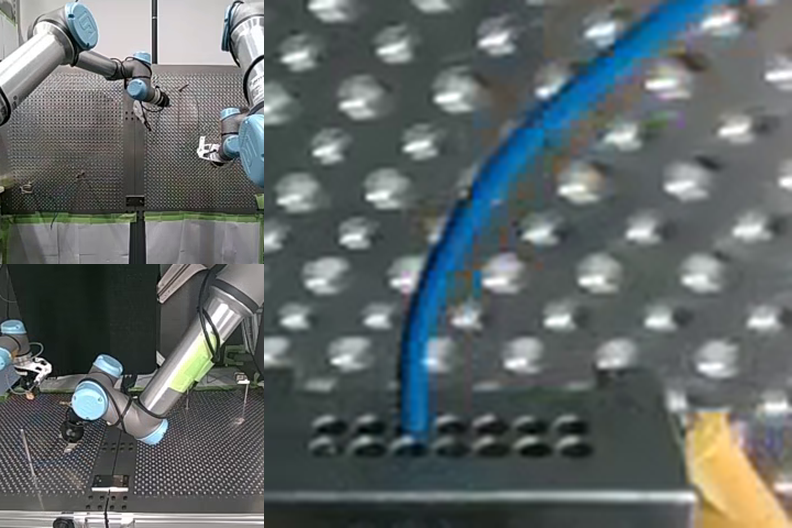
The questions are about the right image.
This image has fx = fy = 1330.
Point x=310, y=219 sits 10.7 inches from the camera.
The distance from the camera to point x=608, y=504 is 4.8 inches.
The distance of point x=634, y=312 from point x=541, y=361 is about 1.0 inches.
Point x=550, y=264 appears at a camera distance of 10.3 inches.
